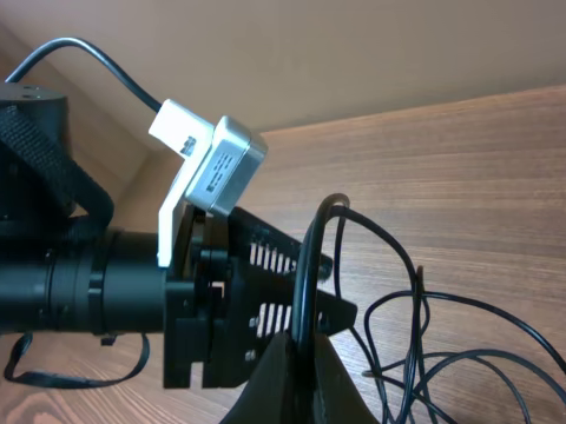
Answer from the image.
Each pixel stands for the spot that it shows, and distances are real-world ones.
distance the point at 326,340 to the point at 290,71 - 588 millimetres
proximity winner the point at 290,71 vs the point at 14,154 - The point at 14,154
the point at 458,365 depth (from camera) - 338 millimetres
which farther the point at 348,108 or the point at 2,200 - The point at 348,108
